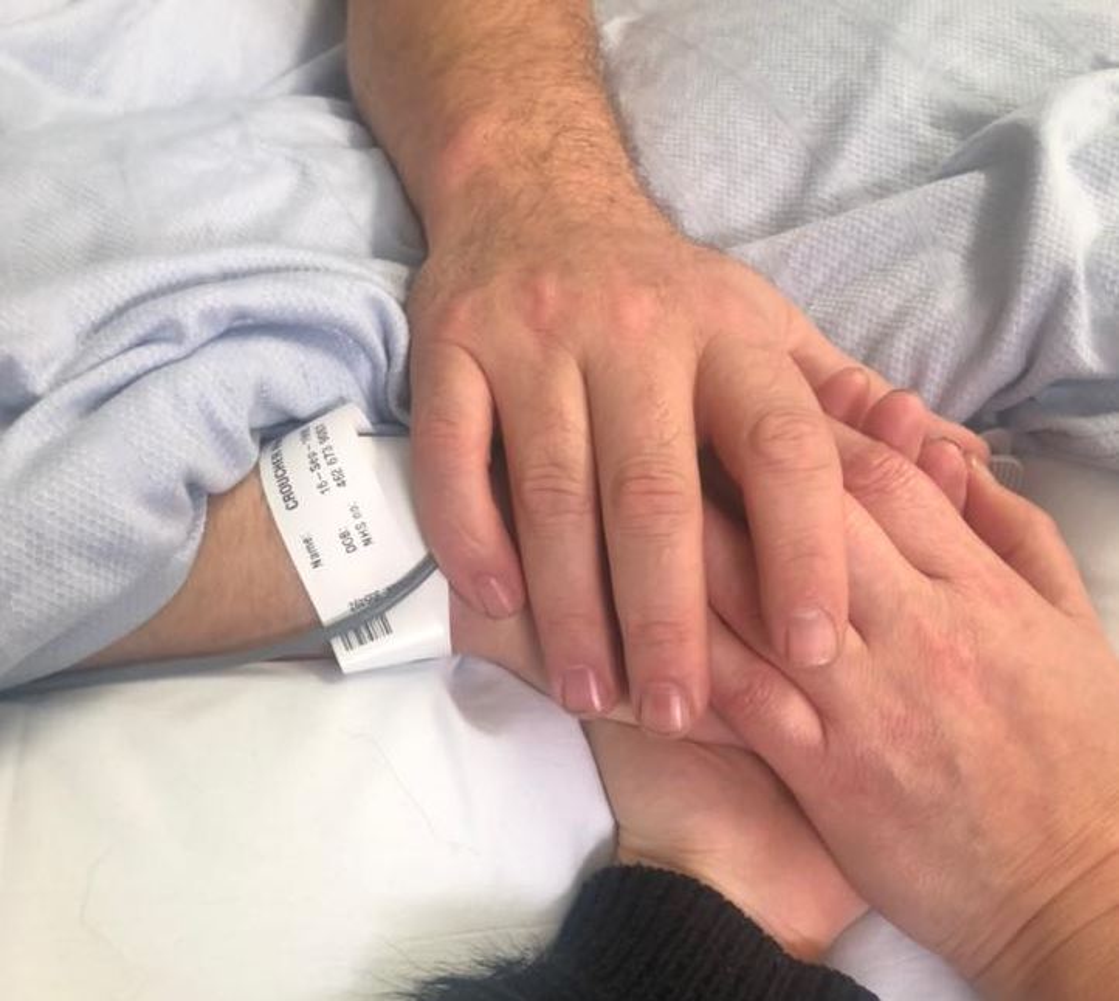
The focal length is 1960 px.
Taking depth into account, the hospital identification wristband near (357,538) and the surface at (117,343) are 8.9 cm apart.
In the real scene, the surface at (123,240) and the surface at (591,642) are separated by 19.3 cm, point to point.
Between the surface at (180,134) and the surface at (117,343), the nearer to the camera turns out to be the surface at (117,343).
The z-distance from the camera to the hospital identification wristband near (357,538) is 57.0 cm.
